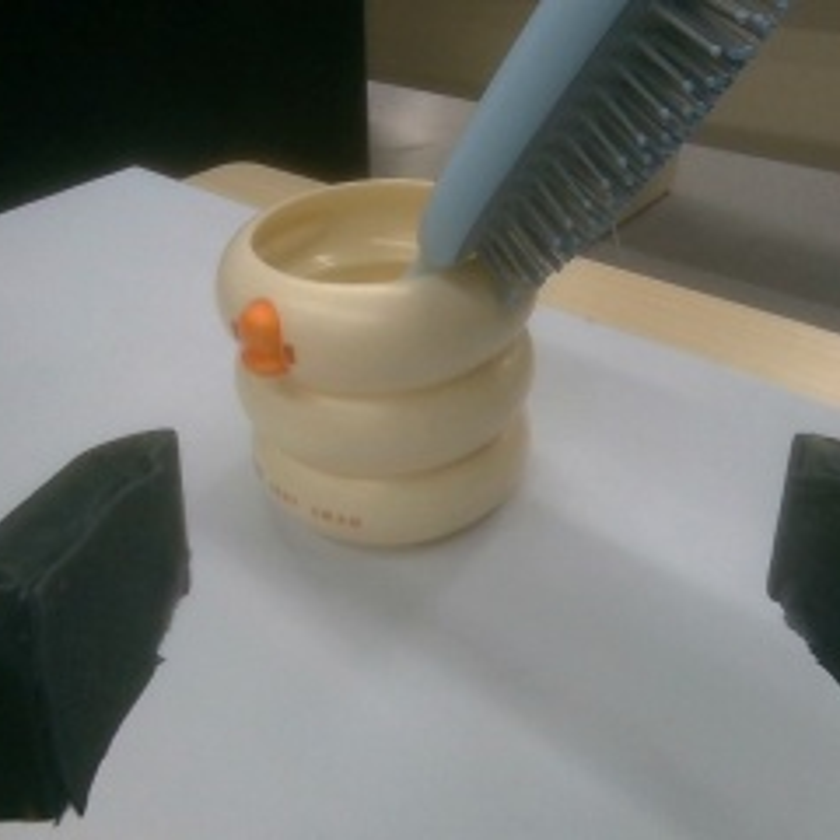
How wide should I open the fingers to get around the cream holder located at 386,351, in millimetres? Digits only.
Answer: 95
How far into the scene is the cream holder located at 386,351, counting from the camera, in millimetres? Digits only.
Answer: 217
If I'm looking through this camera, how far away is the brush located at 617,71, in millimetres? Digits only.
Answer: 159
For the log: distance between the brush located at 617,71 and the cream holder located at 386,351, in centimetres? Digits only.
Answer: 9.4
